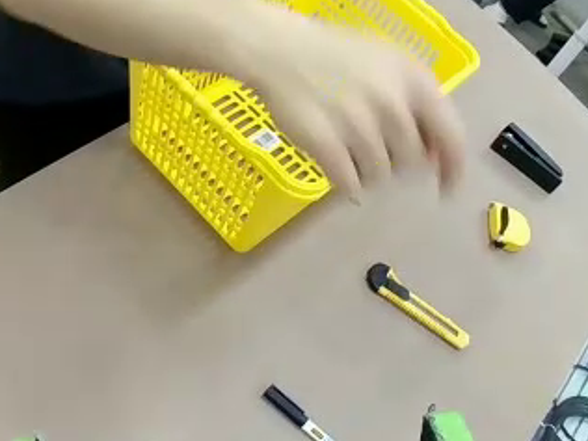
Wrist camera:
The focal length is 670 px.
Between the surface at x=471, y=382 and the surface at x=25, y=309, the one that lies farther from the camera is the surface at x=471, y=382.
Between the surface at x=280, y=49 and the surface at x=118, y=187, the one that lies farther from the camera is the surface at x=118, y=187.
Looking through the camera, the surface at x=140, y=75 is about 62 cm away.
Between the surface at x=144, y=84 and the surface at x=471, y=382, the distance is 49 cm.
Going straight from the surface at x=118, y=187 to the surface at x=198, y=361 covers 21 cm.
The surface at x=198, y=361 appears at a camera distance of 64 cm.
From where the picture was taken, the surface at x=144, y=84 is about 63 cm away.
